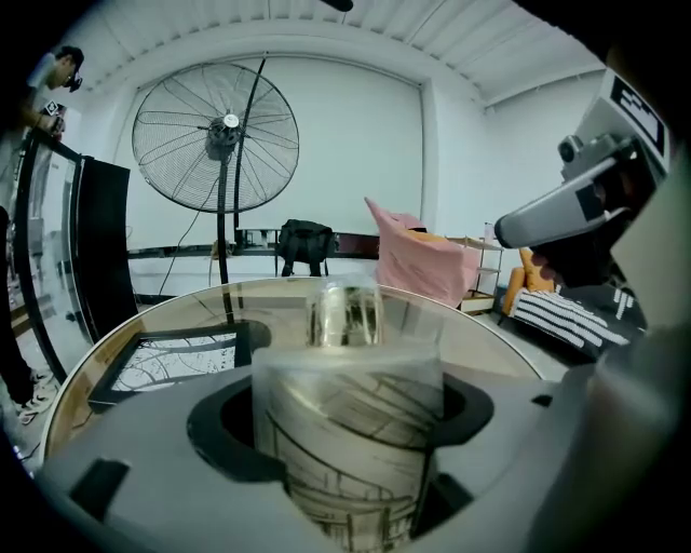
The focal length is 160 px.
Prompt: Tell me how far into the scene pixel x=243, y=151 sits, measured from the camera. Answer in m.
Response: Depth: 0.58 meters.

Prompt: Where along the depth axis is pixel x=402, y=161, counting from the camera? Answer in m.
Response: Approximately 1.42 meters.

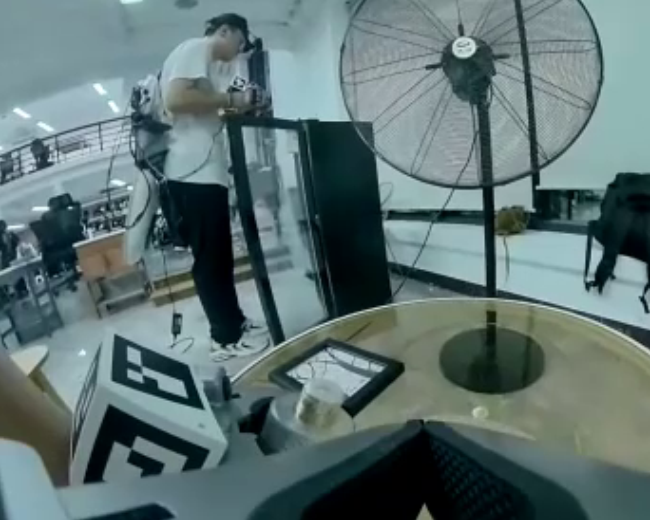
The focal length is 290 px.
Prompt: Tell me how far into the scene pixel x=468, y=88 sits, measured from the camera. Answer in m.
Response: Depth: 0.72 meters.

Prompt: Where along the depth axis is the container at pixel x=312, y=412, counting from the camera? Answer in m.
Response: Approximately 0.20 meters.

